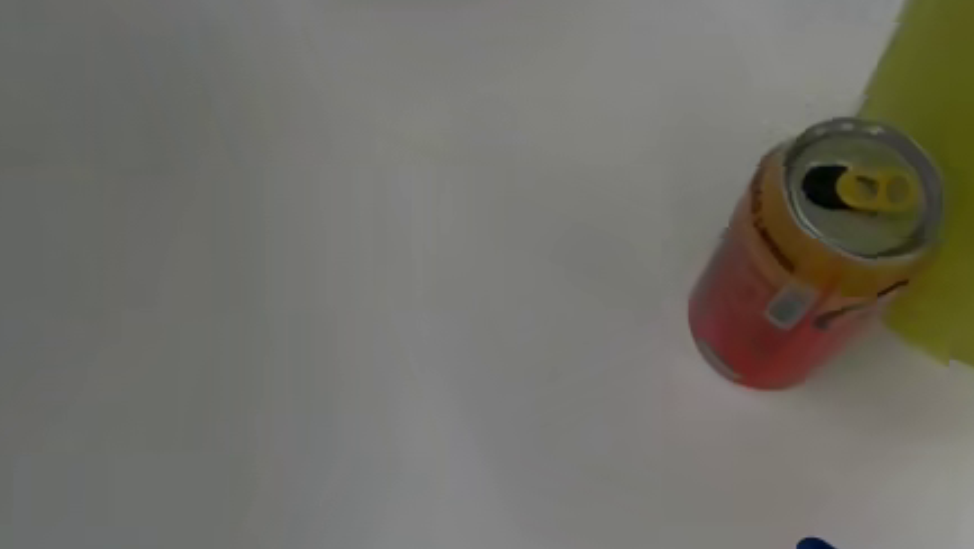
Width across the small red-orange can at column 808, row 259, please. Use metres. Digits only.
0.058
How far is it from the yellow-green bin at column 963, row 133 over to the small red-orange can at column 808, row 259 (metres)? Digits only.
0.076
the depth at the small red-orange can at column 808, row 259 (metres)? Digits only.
0.284
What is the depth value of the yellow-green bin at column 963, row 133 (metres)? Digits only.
0.299
